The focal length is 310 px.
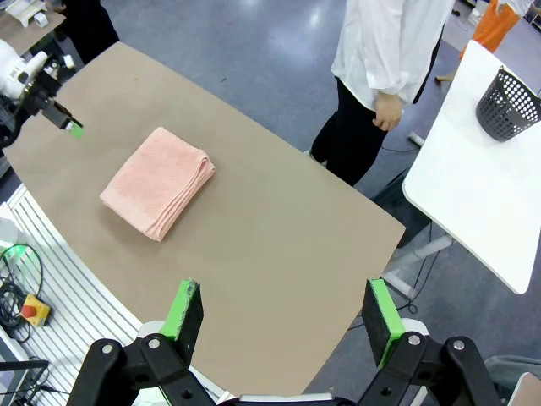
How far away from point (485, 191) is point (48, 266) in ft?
4.792

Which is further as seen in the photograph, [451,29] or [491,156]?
[451,29]

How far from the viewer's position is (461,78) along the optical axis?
3.461ft

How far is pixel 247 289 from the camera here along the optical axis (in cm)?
68.8

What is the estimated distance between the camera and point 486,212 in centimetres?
83.6

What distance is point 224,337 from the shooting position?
2.109ft

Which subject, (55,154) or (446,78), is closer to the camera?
(55,154)

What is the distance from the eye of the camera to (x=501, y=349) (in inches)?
60.90

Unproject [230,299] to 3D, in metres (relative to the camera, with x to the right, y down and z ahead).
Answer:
(-0.095, 0.208, 0.675)

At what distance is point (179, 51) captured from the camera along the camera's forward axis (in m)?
2.110

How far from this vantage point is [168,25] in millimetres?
2229

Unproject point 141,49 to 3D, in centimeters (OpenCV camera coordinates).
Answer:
(-106.5, -130.0, 210.6)

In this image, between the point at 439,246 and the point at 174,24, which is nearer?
the point at 439,246

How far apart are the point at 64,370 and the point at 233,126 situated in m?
0.899

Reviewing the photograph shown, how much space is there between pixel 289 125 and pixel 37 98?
1602 millimetres

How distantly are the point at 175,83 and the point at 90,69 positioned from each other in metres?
0.363

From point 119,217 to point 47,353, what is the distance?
0.520 metres

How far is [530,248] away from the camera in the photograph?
0.804 m

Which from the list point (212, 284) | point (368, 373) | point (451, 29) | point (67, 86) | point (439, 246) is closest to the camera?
point (212, 284)

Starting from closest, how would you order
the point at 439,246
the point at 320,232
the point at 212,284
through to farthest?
the point at 212,284 → the point at 320,232 → the point at 439,246

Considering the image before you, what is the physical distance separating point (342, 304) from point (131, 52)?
1.068 meters

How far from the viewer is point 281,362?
0.634 m

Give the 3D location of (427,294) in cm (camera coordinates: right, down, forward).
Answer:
(95.2, 52.7, 165.9)
